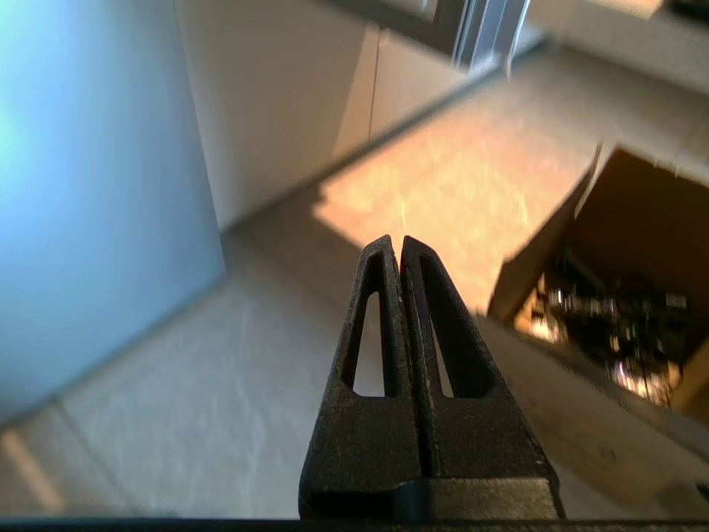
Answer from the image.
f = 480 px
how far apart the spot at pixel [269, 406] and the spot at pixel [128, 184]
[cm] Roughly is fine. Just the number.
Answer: 54
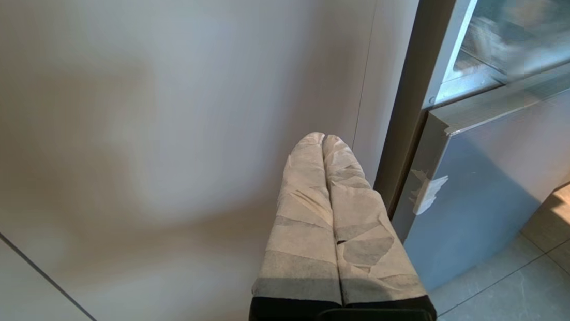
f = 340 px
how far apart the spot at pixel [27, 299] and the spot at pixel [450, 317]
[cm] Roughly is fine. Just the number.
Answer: 112
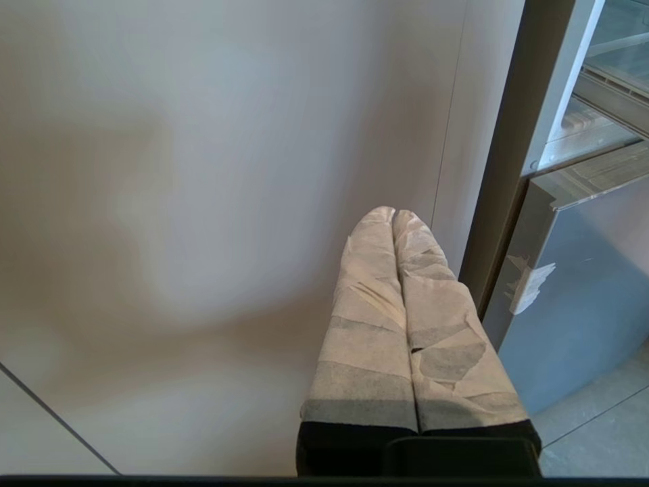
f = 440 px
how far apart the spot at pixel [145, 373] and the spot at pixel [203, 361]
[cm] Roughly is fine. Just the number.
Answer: 6
